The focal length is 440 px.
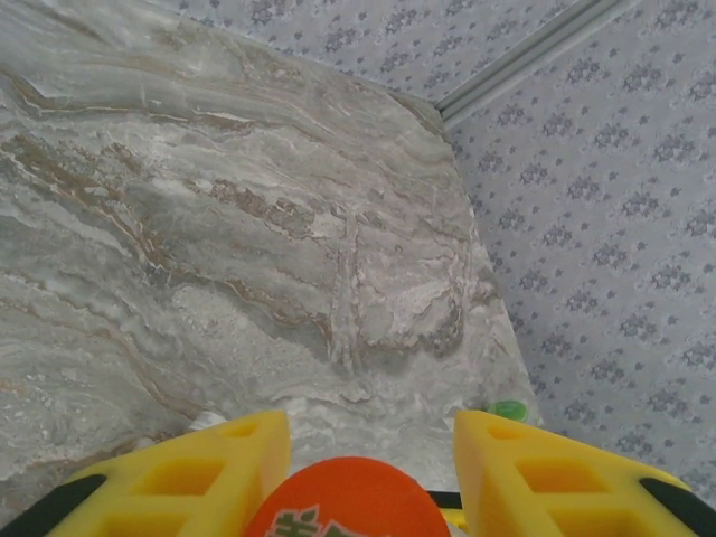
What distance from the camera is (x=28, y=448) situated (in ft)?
0.883

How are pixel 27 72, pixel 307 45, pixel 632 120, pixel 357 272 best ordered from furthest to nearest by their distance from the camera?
pixel 632 120
pixel 307 45
pixel 357 272
pixel 27 72

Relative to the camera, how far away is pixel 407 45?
64.7 cm

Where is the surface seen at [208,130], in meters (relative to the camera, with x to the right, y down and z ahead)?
(-0.156, -0.139, 0.439)

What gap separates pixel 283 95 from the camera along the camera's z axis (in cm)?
53.0

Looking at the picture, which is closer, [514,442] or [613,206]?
[514,442]

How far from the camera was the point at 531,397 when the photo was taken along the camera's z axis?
69.8cm

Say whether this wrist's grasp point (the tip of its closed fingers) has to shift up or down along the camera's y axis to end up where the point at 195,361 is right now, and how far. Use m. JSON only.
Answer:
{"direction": "down", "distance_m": 0.041}

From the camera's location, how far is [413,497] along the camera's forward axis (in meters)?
0.070

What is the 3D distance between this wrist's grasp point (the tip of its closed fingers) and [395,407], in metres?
0.417

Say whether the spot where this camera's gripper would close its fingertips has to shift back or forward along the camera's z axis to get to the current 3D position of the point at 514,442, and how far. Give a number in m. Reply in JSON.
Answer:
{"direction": "back", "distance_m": 0.019}

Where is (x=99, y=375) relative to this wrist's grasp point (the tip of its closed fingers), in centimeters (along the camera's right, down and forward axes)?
(-18.8, 4.0, 21.4)

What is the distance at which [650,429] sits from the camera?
2.156 feet

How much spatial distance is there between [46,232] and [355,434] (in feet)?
1.048

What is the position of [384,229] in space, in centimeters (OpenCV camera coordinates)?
(2.7, -5.2, 57.8)

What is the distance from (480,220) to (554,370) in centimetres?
29.8

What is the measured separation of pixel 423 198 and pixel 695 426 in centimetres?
50.9

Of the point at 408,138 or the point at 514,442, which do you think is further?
the point at 408,138

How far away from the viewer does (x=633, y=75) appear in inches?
25.24

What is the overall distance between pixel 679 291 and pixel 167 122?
69.2 centimetres

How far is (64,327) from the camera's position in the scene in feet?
0.991

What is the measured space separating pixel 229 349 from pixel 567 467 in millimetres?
347

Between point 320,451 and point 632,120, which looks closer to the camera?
point 320,451

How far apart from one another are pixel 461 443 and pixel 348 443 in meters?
0.375

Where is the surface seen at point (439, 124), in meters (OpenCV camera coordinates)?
(0.135, -0.258, 0.784)

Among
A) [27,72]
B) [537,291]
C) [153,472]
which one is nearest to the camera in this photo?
[153,472]

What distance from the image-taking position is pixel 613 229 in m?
0.674
